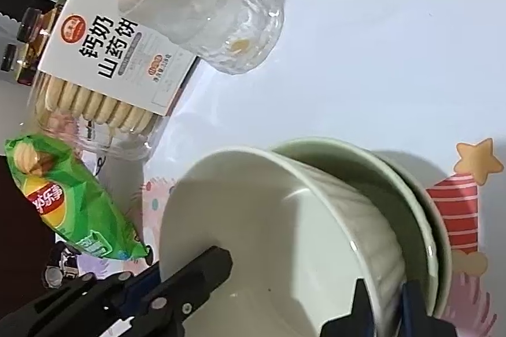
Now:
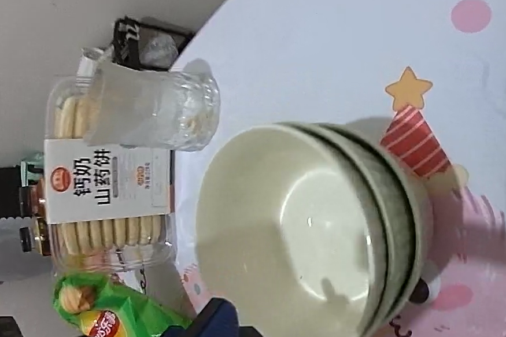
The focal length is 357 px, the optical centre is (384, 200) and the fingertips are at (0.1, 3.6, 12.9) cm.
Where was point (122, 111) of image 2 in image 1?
out of view
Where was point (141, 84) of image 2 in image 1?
out of view
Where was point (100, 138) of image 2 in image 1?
[139, 15]
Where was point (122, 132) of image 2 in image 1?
[164, 20]
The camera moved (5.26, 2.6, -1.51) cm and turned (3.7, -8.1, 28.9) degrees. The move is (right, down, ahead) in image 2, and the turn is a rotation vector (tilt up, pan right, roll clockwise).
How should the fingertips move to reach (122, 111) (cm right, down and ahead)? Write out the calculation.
Same point in image 1: out of view, so can't triangulate
Depth ≈ 21.5 cm
Right of the camera ≈ -20.3 cm
Down from the camera ≈ -7.0 cm
From the fingertips = (right, down, depth) − fingertips = (-20.3, -7.0, 21.5) − (0.1, 3.6, 12.9) = (-20.4, -10.6, 8.6) cm
Between the fingers? no
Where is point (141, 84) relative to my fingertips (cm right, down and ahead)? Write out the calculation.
Same point in image 1: out of view, so can't triangulate
Depth ≈ 22.8 cm
Right of the camera ≈ -19.7 cm
Down from the camera ≈ -9.5 cm
From the fingertips = (right, down, depth) − fingertips = (-19.7, -9.5, 22.8) − (0.1, 3.6, 12.9) = (-19.8, -13.1, 9.9) cm
Between the fingers? no
